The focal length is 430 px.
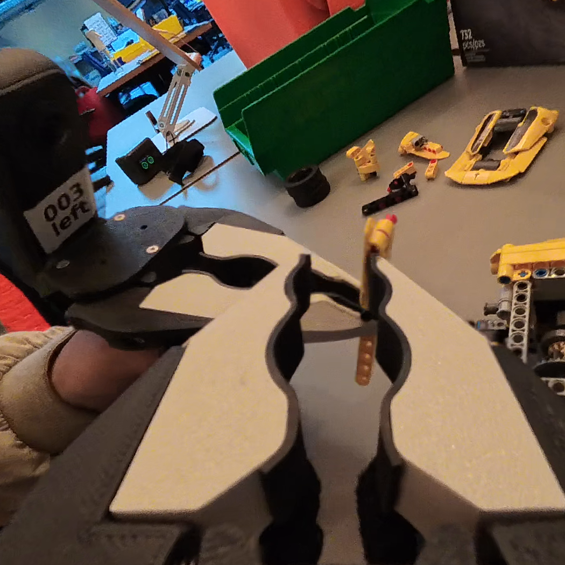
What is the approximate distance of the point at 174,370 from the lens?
0.092 metres

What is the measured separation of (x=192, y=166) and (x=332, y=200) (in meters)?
0.410

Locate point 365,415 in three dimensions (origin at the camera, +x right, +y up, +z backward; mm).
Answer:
(50, -78, -247)

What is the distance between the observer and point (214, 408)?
8.1cm

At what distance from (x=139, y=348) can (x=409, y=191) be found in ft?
0.939

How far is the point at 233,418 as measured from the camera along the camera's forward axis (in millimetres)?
79

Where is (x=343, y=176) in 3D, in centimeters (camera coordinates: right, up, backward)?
(7.2, 12.0, -49.7)

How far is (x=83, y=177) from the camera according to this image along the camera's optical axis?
227 mm

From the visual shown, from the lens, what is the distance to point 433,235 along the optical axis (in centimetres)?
33.6

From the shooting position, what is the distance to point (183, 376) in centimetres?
8.9

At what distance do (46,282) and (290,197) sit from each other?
1.140 ft

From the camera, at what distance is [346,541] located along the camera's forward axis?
0.201 m

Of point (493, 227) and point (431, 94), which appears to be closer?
point (493, 227)

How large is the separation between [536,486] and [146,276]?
18.4cm

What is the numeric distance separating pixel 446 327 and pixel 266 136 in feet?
1.504

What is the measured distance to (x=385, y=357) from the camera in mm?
101

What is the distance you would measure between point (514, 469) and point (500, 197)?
315 millimetres

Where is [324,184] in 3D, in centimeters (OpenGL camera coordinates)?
(4.8, 10.6, -47.5)

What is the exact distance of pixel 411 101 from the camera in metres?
0.552
